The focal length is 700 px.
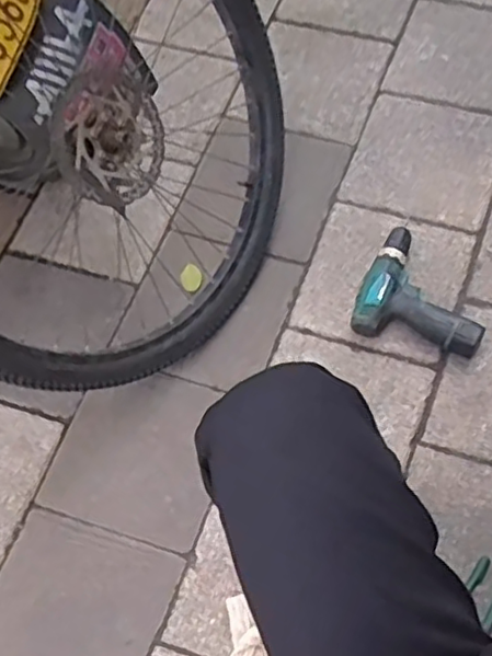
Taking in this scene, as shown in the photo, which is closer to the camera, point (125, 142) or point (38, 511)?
point (125, 142)

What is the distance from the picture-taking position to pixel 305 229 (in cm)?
117.4

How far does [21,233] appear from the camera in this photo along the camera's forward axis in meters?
1.273

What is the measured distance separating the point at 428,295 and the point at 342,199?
22.9 cm

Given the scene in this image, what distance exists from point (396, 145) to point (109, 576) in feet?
2.777

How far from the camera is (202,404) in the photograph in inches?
41.56

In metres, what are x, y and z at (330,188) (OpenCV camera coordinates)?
(0.145, -0.226, 1.205)

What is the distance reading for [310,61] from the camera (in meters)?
1.337

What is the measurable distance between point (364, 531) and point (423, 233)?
29.59 inches

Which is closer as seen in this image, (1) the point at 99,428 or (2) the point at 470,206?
(1) the point at 99,428

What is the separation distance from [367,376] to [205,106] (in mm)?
569

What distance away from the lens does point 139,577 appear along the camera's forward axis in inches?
37.23

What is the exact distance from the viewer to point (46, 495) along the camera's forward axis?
3.340ft

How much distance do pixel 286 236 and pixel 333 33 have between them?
45.2 centimetres

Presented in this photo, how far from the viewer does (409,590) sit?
18.32 inches

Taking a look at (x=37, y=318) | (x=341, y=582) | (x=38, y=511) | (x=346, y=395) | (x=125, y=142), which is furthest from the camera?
(x=37, y=318)

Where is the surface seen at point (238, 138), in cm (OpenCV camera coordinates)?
(-0.7, -27.7, 110.5)

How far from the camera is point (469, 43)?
1305 mm

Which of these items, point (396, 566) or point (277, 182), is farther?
point (277, 182)

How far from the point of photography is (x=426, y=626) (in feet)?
1.478

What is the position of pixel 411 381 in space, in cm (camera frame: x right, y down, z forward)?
(24.8, 8.2, 102.9)

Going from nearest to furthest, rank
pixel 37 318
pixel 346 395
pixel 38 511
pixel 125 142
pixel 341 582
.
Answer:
pixel 341 582, pixel 346 395, pixel 125 142, pixel 38 511, pixel 37 318

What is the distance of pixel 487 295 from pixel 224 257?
16.16 inches
